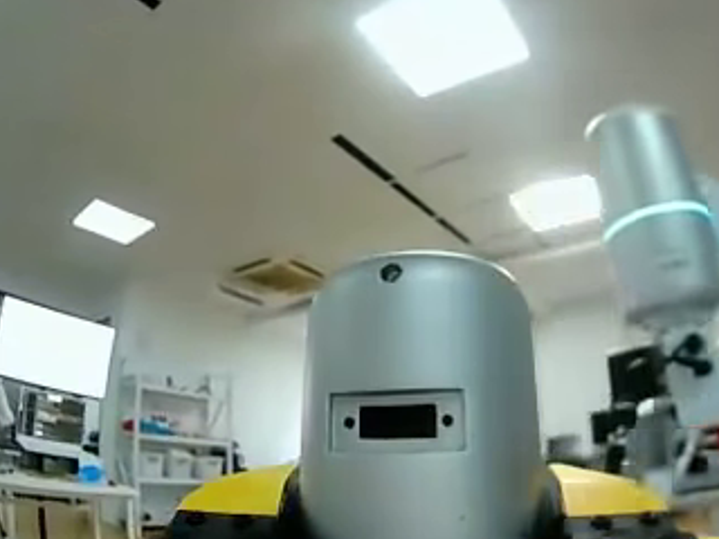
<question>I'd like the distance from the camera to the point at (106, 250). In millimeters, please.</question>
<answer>3993 millimeters</answer>
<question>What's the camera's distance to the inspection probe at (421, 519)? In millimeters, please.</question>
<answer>72 millimeters</answer>
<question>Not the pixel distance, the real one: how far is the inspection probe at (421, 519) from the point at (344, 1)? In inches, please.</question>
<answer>81.8 inches</answer>
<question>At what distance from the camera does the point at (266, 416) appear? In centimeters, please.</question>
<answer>537.5 centimeters</answer>
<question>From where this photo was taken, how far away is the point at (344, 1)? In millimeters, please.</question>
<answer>1785 millimeters</answer>
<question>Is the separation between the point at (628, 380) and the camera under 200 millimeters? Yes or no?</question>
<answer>No</answer>
